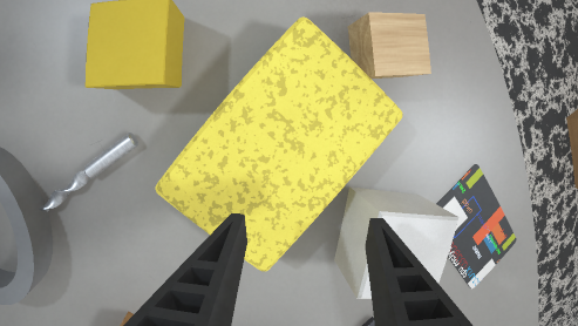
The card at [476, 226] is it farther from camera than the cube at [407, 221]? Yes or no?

yes

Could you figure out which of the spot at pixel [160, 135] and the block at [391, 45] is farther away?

My answer is the spot at pixel [160, 135].

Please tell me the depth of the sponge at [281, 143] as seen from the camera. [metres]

About 0.140 metres.

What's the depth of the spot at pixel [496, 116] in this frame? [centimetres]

Looks like 18.6 centimetres.

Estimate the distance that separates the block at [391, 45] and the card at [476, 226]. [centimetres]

Roughly 14.3 centimetres.

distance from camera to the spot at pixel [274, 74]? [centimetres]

I'd say 13.4 centimetres.

